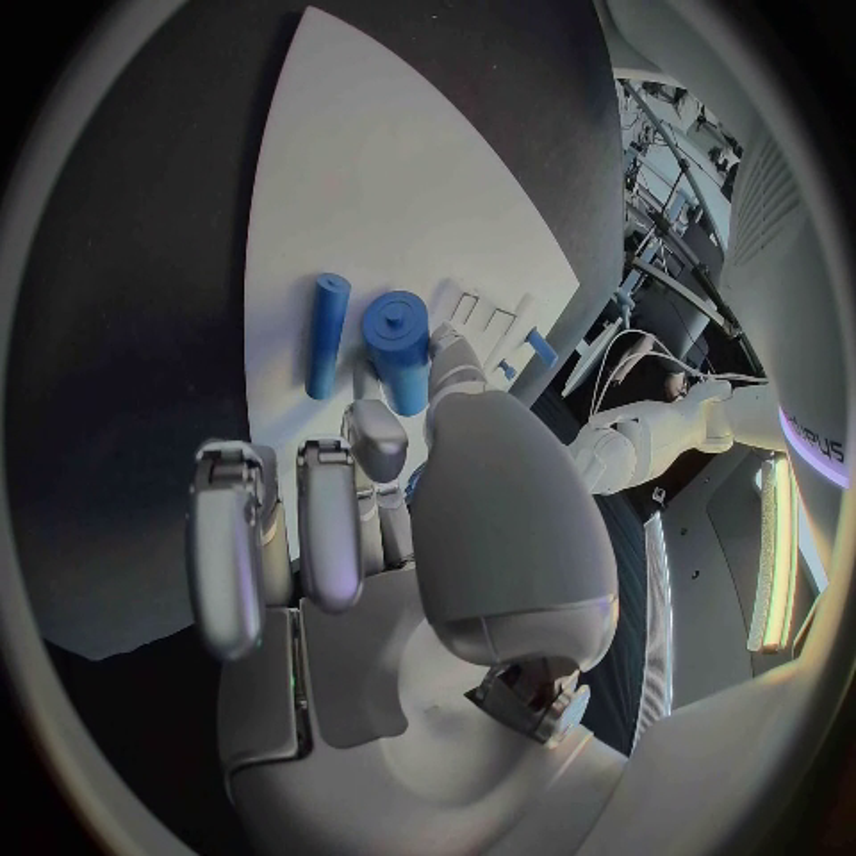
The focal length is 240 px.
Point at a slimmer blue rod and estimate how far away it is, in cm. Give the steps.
Position in the image: (325, 332)
Edges: (314, 397), (335, 274)
Apparent size = √((335 − 314)² + (397 − 274)²) = 125 px
Physical size ≈ 5.0 cm
Depth = focal length × physical size ÷ apparent size = 240 × 5.0 ÷ 125 = 9.6 cm
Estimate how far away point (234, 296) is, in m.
0.073
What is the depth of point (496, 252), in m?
0.146
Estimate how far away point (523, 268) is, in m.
0.177
